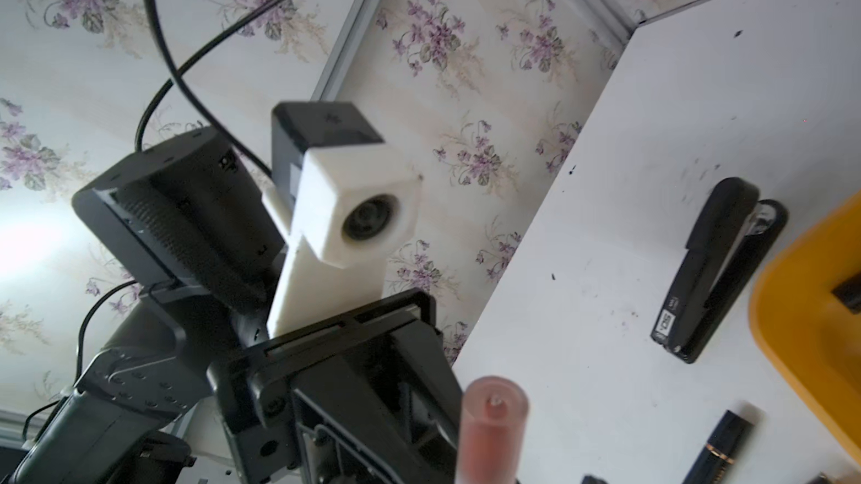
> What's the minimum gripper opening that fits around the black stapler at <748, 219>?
I'd say 5.8 centimeters.
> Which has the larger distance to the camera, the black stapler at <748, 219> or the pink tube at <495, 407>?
The black stapler, I'd say.
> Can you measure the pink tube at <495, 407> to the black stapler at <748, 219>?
I get 33.2 centimeters.
